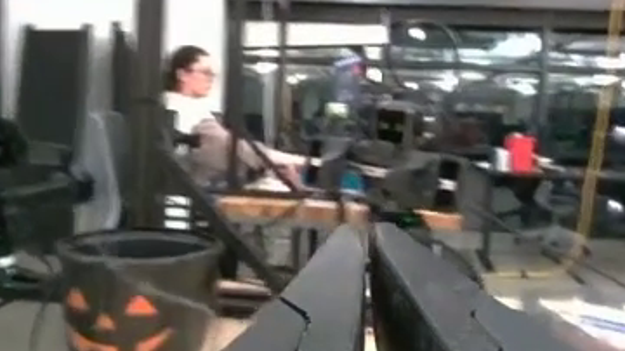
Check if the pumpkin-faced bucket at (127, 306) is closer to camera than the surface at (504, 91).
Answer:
Yes.
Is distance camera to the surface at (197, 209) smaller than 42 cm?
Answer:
No.
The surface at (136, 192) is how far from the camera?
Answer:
Around 783 mm.
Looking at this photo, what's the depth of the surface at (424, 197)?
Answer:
Around 580 mm.
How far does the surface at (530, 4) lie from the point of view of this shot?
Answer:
Around 3985 mm.
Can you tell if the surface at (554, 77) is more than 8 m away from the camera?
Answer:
No.
